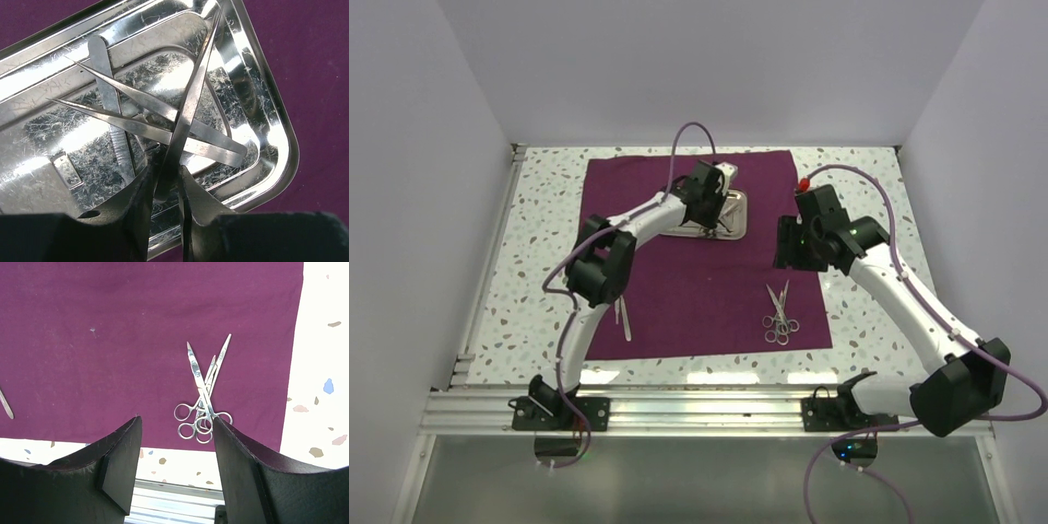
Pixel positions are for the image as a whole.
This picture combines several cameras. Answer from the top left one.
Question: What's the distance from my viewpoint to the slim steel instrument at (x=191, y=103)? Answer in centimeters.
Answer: About 13.6 cm.

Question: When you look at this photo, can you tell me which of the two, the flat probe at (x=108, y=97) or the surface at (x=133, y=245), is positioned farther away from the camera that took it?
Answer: The flat probe at (x=108, y=97).

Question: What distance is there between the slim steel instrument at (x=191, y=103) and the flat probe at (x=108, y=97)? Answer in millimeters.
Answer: About 56 mm.

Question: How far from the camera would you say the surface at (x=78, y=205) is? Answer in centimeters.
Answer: About 15.3 cm.

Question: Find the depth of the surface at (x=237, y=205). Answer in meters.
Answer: About 0.158 m.

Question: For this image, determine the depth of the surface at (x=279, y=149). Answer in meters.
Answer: About 0.153 m.

